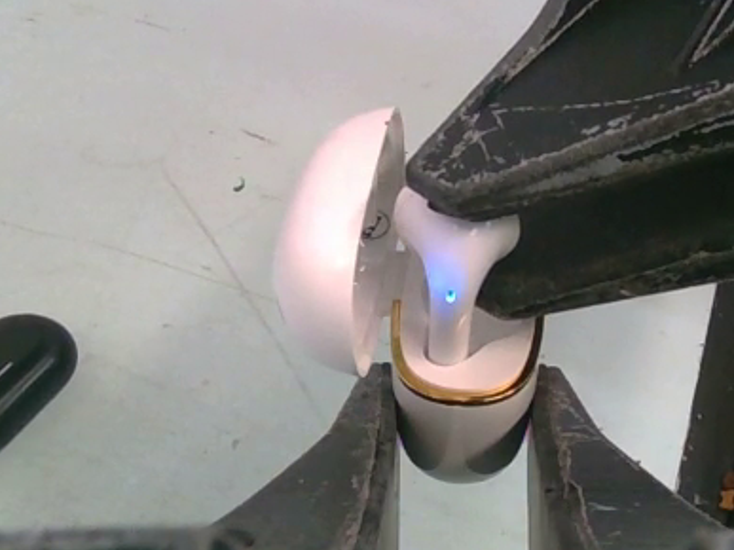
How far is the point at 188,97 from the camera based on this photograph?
19.64 inches

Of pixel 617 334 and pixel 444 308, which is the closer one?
pixel 444 308

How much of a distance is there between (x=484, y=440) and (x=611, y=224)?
0.036m

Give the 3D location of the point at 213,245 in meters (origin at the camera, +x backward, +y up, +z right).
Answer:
(-0.407, 0.014, -0.072)

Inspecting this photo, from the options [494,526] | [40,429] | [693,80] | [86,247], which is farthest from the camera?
[86,247]

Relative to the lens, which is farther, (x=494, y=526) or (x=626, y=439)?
(x=626, y=439)

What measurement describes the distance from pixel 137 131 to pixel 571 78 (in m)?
0.400

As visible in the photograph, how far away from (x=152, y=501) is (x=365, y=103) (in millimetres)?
288

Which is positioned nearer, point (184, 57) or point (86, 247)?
point (86, 247)

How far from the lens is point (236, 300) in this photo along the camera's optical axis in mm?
380

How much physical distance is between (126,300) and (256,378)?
73mm

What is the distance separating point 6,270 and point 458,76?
30.1 centimetres

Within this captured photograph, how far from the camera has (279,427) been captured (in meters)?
0.331

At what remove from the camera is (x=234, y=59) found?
1.756 ft

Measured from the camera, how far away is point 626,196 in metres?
0.109

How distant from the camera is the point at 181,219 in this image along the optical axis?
419mm

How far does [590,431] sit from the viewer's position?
108 mm

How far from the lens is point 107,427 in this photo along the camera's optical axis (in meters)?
0.327

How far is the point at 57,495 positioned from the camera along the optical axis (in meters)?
0.305

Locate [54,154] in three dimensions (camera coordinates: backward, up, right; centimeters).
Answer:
(-44.8, 6.2, -15.9)

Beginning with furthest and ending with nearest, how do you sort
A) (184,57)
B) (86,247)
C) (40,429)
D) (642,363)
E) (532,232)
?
1. (184,57)
2. (86,247)
3. (642,363)
4. (40,429)
5. (532,232)

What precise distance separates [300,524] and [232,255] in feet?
1.072

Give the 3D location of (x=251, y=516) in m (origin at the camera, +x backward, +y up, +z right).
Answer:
(-0.087, -0.025, -0.012)
